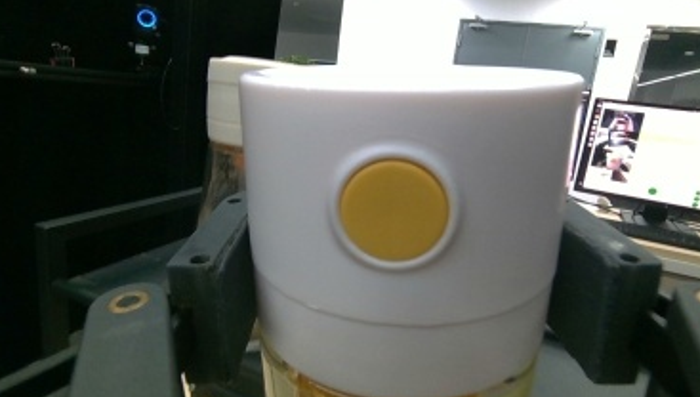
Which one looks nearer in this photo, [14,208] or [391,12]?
[14,208]

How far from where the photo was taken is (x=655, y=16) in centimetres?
262.1

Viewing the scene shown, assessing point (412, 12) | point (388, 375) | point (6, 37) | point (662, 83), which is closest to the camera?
point (388, 375)

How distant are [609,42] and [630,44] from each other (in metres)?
0.124

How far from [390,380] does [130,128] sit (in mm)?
1537

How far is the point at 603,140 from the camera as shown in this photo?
1.530 meters

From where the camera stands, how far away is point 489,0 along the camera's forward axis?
10.065ft

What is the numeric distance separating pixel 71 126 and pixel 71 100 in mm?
76

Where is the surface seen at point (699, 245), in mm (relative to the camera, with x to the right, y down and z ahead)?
(1111, 149, 1296)

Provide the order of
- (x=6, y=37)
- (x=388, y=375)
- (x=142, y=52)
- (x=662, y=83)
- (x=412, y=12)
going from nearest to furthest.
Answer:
(x=388, y=375)
(x=6, y=37)
(x=142, y=52)
(x=662, y=83)
(x=412, y=12)

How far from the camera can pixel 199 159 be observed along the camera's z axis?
4.910ft

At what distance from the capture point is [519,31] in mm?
2941

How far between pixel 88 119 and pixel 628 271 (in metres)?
1.467

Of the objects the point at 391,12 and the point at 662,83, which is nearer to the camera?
the point at 662,83

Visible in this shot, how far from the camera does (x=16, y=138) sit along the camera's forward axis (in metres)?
1.073

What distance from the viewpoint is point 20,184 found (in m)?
1.106

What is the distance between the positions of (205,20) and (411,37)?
7.639 ft

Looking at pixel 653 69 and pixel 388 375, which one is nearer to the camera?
pixel 388 375

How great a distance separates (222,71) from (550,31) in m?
3.233

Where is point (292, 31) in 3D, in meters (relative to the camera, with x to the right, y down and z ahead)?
(-0.535, -1.566, 3.867)

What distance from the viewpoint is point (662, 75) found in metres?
2.652

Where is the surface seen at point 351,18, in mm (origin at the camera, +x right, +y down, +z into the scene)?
(18, -1593, 3631)

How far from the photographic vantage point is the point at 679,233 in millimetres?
1389
